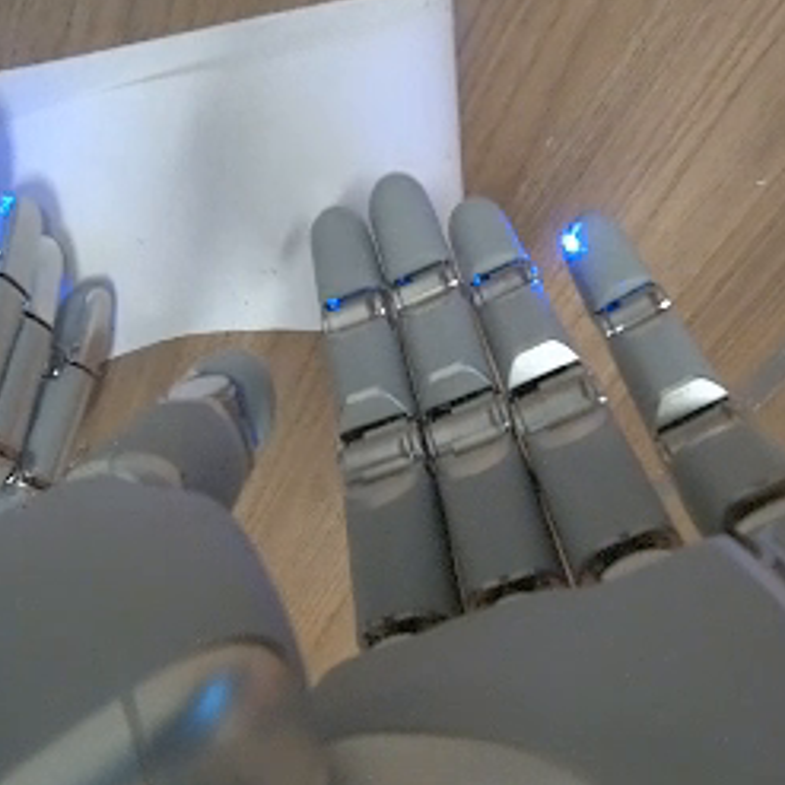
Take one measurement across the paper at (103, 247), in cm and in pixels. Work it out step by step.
Real span ≈ 8.8 cm
Opposite edges: (66, 63), (124, 349)
Span in pixels = √((124 − 66)² + (349 − 63)²) = 292 px
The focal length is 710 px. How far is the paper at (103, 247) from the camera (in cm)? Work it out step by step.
Distance = focal length × real span / span in pixels = 710 × 8.8 / 292 = 21.4 cm
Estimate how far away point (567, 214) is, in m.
0.253
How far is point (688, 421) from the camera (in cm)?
11.9
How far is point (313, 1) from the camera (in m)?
0.196
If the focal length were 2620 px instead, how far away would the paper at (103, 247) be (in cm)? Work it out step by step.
Distance = focal length × real span / span in pixels = 2620 × 8.8 / 292 = 79.0 cm
